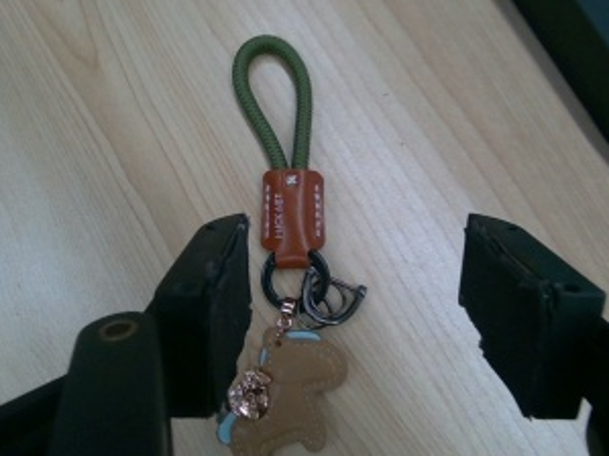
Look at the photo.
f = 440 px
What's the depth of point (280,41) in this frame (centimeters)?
19.5 centimeters
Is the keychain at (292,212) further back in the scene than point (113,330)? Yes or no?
yes
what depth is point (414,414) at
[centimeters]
17.5 centimeters
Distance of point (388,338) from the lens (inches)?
7.1 inches
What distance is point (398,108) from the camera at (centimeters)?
19.5 centimeters
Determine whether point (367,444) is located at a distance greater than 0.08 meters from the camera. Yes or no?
yes
